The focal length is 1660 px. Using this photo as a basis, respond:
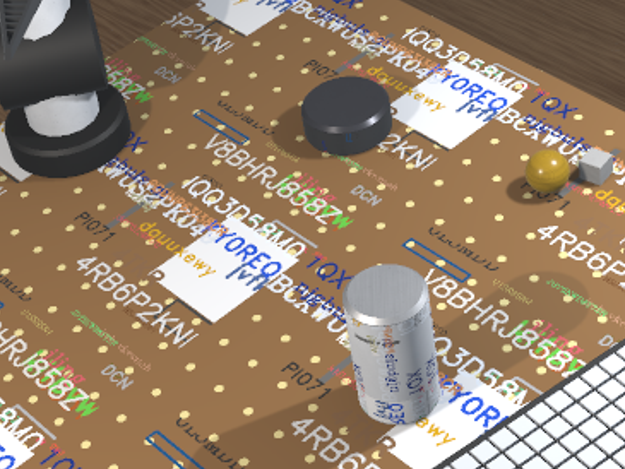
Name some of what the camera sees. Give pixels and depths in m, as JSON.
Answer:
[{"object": "ball", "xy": [547, 172], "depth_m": 1.474}, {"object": "cube", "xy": [595, 166], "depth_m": 1.489}, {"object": "can", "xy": [392, 343], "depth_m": 1.257}]

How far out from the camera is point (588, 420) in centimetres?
128.6

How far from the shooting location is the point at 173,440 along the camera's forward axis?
1344 mm

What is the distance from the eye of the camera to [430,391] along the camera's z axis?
131.2 centimetres

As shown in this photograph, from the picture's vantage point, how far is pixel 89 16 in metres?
1.55

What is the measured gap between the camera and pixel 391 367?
127.5 centimetres

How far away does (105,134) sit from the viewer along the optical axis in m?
1.60

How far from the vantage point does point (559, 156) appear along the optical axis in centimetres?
148.2
